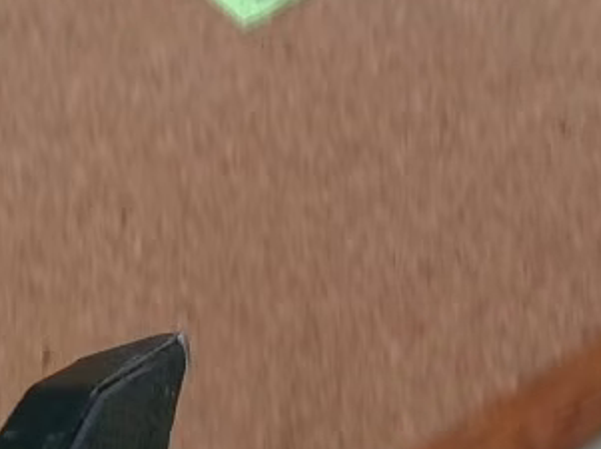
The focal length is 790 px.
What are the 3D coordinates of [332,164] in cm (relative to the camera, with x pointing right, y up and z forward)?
(0.9, 1.6, 21.6)

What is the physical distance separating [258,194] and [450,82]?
0.066 meters

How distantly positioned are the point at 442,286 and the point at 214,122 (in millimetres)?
81

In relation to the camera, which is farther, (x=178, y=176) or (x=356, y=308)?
(x=178, y=176)

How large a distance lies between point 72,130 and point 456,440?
13.7 cm

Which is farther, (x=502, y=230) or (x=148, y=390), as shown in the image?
(x=502, y=230)

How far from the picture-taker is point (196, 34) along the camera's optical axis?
0.811 feet

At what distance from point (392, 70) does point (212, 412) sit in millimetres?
113

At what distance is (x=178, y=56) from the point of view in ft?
0.797

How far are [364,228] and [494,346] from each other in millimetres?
46

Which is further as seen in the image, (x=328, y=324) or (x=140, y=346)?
(x=328, y=324)

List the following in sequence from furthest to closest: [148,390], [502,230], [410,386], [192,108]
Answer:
[192,108]
[502,230]
[410,386]
[148,390]

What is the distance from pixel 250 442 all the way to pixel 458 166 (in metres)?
0.092

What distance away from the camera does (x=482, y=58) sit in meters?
0.233

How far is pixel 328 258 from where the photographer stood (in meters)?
0.201

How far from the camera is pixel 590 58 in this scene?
0.756ft

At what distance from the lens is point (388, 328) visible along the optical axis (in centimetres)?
18.9

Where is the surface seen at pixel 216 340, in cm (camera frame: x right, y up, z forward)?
(-2.0, -2.8, 19.1)

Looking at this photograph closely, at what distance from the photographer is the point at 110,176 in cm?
22.0

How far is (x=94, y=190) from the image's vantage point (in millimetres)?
218

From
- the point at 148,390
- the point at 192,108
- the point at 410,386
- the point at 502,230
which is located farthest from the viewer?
the point at 192,108

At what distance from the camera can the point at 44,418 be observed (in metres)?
0.076

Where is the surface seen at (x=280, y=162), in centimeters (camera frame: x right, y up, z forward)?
(-0.5, 1.7, 21.8)
